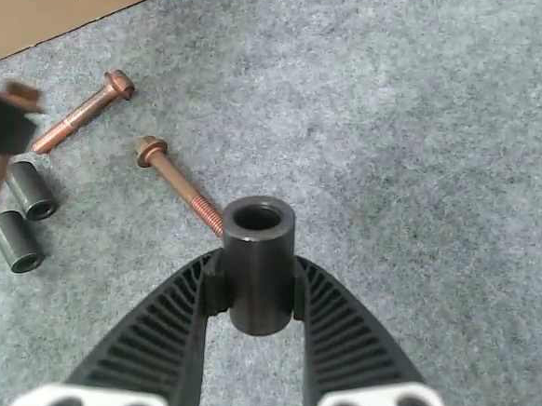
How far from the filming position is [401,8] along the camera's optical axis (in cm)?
25.4

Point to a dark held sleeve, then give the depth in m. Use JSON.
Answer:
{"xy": [257, 266], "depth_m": 0.111}

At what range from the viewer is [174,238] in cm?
24.2

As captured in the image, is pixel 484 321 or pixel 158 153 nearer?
pixel 484 321

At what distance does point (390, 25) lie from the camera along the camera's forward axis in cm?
25.2

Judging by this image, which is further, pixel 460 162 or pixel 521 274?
pixel 460 162

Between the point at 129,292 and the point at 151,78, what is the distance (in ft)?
0.448

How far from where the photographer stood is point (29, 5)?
26.3cm

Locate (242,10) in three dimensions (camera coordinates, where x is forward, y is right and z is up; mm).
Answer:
(277, -19, 127)

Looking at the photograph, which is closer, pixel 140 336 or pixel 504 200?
pixel 140 336

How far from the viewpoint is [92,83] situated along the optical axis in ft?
0.932

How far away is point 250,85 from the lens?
26.0 cm

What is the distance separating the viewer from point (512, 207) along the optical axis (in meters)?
0.211

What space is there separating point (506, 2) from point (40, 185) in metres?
0.296

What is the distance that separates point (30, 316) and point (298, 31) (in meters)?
0.233

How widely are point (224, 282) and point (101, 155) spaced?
0.181 meters

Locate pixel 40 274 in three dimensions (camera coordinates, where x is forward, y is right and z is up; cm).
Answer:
(25.2, -13.5, -4.2)

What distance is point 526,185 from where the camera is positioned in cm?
21.2
